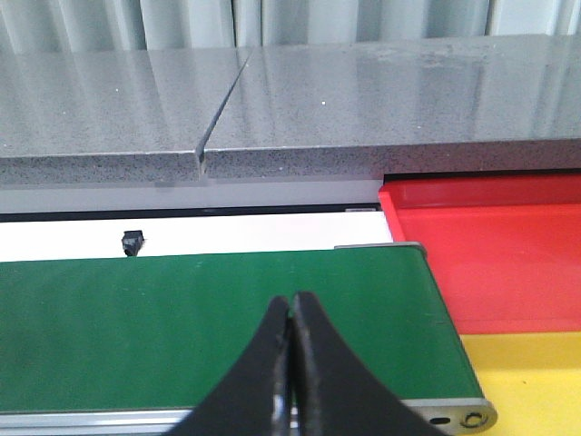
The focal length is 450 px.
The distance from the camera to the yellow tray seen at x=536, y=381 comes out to 34.6 cm.
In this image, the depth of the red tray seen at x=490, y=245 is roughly 49.6 cm.
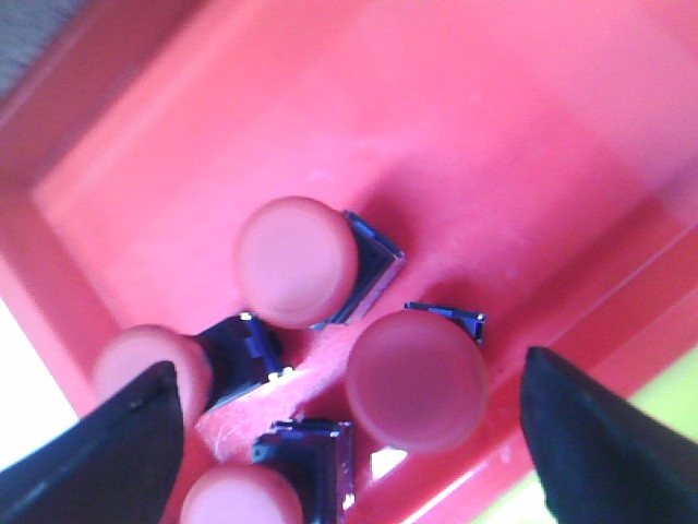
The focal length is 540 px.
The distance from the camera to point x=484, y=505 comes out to 18.5 cm.
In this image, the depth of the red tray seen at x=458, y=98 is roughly 22.6 cm.
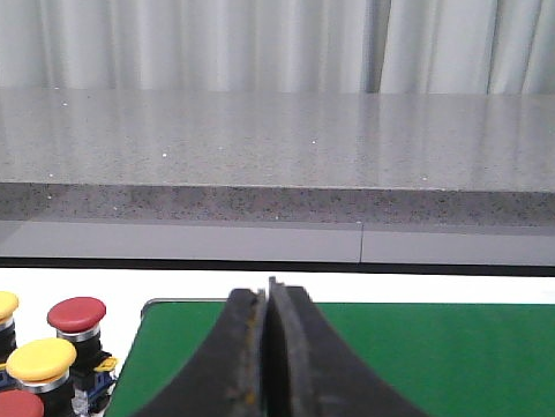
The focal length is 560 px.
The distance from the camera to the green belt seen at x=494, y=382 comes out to 32.9 cm.
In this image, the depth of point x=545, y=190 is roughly 56.2 cm.
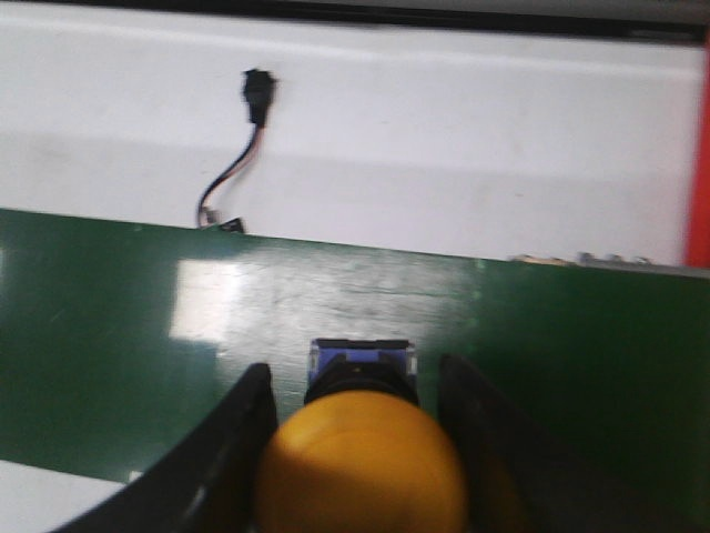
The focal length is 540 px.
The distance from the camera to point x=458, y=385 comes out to 9.8 cm.
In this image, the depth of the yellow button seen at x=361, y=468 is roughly 7.4 cm.
